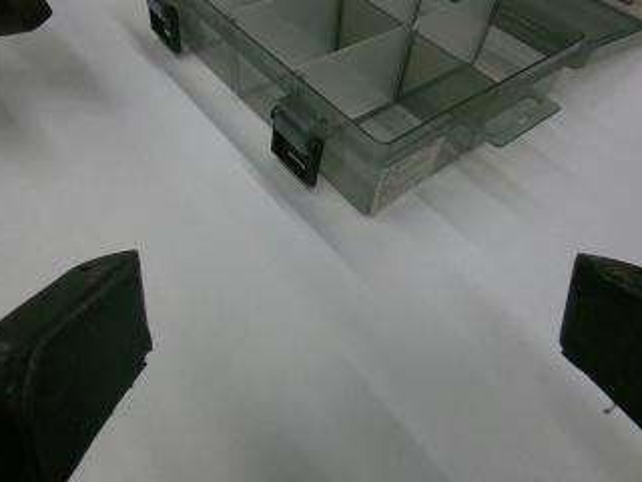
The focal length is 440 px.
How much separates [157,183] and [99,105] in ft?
0.203

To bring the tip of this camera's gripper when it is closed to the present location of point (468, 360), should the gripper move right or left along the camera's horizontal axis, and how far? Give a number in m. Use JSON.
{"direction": "right", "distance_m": 0.043}

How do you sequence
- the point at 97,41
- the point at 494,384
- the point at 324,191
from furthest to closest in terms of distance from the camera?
the point at 97,41 → the point at 324,191 → the point at 494,384

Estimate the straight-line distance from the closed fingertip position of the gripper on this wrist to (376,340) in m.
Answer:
0.049

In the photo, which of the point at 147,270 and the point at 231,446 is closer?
the point at 231,446

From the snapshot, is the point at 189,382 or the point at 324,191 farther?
the point at 324,191

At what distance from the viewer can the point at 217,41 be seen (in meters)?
0.204

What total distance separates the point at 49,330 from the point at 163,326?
0.303 ft

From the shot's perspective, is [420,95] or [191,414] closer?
[191,414]

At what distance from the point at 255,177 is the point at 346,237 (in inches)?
1.92

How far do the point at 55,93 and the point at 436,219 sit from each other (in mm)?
193

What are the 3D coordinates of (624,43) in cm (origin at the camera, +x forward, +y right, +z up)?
(26.5, 18.5, 12.0)

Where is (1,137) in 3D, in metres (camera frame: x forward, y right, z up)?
(0.193, -0.144, 0.047)

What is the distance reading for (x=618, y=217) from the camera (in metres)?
0.191

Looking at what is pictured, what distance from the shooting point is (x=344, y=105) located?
201 millimetres

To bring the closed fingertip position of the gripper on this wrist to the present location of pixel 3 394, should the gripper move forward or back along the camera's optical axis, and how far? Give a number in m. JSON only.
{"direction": "back", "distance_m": 0.058}

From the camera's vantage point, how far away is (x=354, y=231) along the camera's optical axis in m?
0.177

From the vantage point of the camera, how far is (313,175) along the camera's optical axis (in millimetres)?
179

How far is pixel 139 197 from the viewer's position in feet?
0.589

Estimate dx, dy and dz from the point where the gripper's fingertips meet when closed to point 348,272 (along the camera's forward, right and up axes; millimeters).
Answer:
(54, 3, -5)

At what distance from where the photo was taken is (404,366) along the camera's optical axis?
147 mm

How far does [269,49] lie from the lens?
0.210 m

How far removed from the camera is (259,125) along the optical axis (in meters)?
0.209

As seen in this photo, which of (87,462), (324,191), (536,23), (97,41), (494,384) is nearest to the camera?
(87,462)

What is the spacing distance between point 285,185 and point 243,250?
37 millimetres

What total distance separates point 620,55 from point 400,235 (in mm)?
209

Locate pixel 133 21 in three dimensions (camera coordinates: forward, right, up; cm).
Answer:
(25.4, -11.0, 12.9)
